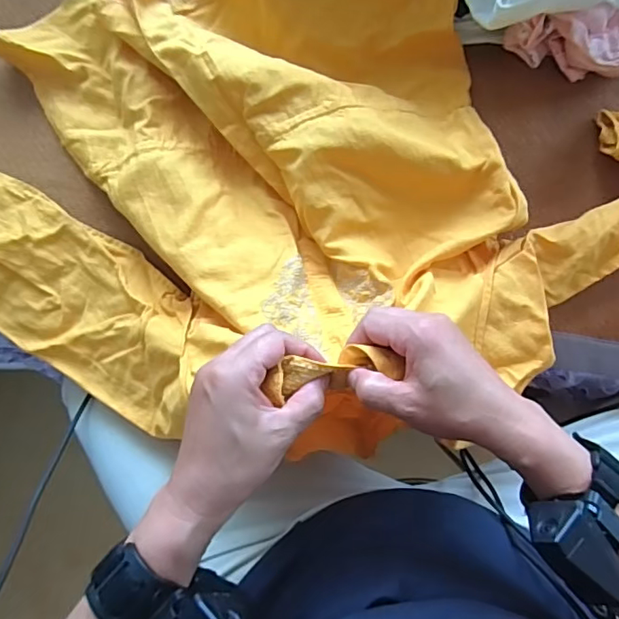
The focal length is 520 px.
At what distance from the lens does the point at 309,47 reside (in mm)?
540

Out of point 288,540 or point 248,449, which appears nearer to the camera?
point 248,449

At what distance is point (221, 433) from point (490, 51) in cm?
49.2

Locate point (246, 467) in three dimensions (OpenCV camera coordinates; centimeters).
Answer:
(-3.5, 9.3, 31.8)

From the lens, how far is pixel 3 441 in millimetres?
1113

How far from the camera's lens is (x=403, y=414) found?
322 millimetres

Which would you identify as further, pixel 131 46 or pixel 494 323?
pixel 131 46

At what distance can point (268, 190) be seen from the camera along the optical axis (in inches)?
21.59

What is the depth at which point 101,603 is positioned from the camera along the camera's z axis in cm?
30.9

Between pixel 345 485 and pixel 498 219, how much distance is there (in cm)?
30.6

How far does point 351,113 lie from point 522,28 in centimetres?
19.4

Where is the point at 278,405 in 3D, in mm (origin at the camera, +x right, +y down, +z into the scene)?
(-17, 61, 340)

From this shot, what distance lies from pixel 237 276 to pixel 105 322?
0.158 meters

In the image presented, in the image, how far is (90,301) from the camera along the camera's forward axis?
0.579 m

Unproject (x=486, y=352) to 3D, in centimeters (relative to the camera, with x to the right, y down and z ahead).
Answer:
(16.7, 4.0, 46.8)

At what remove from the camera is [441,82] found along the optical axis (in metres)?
0.534

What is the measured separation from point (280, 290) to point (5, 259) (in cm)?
29.8

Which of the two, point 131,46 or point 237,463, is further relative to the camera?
point 131,46

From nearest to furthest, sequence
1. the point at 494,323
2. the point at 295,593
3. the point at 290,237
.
1. the point at 295,593
2. the point at 494,323
3. the point at 290,237

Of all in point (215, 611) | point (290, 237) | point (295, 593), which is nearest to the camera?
point (215, 611)

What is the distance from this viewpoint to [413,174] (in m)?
0.487

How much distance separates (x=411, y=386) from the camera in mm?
323

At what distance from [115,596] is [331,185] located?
358 millimetres
